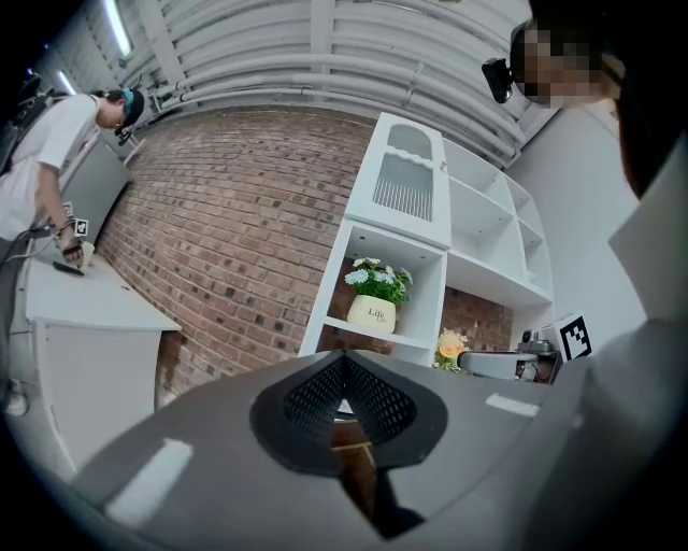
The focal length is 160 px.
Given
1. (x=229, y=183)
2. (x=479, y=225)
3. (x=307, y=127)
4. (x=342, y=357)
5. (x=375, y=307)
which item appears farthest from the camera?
(x=307, y=127)

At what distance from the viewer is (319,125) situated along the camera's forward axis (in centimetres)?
96.3

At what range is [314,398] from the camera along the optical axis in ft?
0.22

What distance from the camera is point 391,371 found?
76 mm

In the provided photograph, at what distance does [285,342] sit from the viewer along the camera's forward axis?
59.2cm

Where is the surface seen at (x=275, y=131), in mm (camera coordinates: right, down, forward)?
(-491, -1006, 908)

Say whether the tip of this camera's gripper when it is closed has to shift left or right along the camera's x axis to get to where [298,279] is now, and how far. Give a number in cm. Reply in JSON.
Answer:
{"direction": "left", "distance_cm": 19.8}

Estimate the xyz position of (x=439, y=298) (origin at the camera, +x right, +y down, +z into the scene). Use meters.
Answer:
(0.238, 0.069, 0.367)

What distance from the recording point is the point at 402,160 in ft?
1.57

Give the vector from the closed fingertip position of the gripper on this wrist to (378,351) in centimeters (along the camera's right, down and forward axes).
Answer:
(13.4, 27.3, 49.9)

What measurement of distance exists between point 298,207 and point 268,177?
293 millimetres

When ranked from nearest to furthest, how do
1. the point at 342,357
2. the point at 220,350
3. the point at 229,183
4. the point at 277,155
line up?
the point at 342,357
the point at 220,350
the point at 229,183
the point at 277,155

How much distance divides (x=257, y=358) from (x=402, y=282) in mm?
615

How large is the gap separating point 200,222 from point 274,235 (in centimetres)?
45.9

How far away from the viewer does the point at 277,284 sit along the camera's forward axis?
0.65 m

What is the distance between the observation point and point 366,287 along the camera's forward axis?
410mm

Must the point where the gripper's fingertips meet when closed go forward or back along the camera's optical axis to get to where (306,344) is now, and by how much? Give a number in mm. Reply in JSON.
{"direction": "forward", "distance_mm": 205}

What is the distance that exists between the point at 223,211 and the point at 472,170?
1.34m

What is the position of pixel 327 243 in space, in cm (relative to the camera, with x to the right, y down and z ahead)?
(-7.4, -12.2, 72.0)

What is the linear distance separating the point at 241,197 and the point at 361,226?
738 millimetres

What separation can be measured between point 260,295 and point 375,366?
2.155ft

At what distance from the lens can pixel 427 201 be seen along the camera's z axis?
0.43m

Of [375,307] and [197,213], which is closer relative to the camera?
[375,307]

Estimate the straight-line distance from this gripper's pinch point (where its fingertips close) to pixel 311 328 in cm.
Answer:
23.8

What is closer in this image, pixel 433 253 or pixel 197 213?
pixel 433 253

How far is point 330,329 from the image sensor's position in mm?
617

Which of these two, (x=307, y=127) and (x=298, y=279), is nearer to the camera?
(x=298, y=279)
